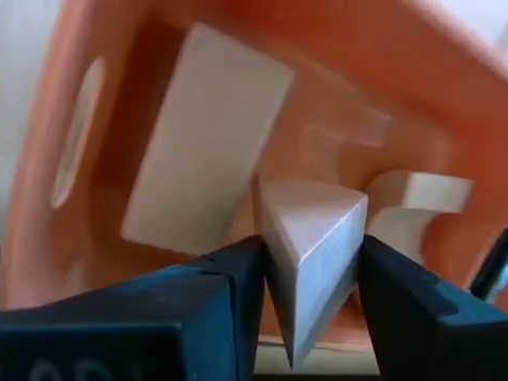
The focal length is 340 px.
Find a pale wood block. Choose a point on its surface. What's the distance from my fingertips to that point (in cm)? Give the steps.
Where the fingertips would meet: at (309, 254), depth: about 11.0 cm
Pale wood block: at (310, 215), depth: about 8.6 cm
Forward = object depth - fingertip depth = 8.6 - 11.0 = -2.4 cm
Right of the fingertips: about -0.2 cm
Down from the fingertips: about -1.4 cm
Total distance = sqrt(forward^2 + right^2 + down^2) = sqrt((-2.4)^2 + (-0.2)^2 + (-1.4)^2) = 2.8 cm
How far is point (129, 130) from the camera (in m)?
0.116
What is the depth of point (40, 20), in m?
0.100
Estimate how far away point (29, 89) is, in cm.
10.6
